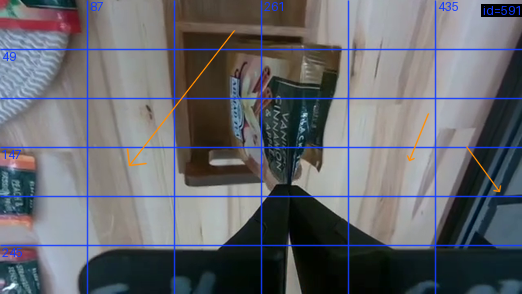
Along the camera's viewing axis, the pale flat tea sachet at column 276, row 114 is 4 inches out.
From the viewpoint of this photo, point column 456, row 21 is 8 inches away.
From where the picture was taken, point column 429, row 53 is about 8 inches away.
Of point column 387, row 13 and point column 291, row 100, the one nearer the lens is point column 291, row 100.
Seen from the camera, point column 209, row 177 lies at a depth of 6 inches.
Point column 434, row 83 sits 9 inches from the camera.
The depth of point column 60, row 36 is 6 inches.
